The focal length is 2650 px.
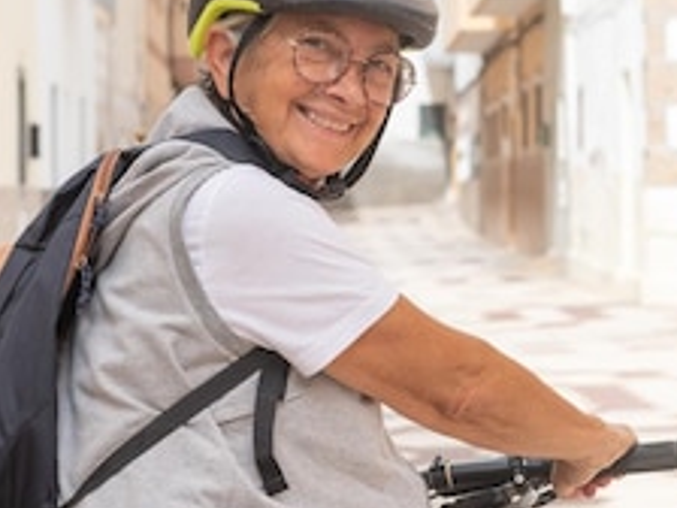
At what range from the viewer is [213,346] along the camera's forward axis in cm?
239

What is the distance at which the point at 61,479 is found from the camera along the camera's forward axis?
2.40 m

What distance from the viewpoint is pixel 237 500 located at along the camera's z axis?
92.0 inches

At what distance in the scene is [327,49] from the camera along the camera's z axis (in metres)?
2.63

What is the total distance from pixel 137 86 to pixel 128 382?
3947 centimetres

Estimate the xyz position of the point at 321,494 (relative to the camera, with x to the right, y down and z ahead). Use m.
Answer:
(-0.02, 0.22, 2.41)

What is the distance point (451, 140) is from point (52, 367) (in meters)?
73.4

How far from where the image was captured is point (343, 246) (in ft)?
8.02

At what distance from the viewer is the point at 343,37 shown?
2642mm

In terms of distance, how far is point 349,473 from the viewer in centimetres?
244

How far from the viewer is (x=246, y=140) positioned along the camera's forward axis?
8.63 feet

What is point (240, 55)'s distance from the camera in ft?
8.64

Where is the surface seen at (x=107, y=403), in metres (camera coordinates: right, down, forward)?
(-0.21, 0.14, 2.39)

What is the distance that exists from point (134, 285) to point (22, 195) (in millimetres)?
21515

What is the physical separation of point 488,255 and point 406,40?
38.9 metres

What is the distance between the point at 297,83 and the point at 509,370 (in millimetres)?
355

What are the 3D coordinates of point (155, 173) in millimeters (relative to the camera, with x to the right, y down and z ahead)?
(-171, -75, 2479)

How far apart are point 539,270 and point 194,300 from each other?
108 feet
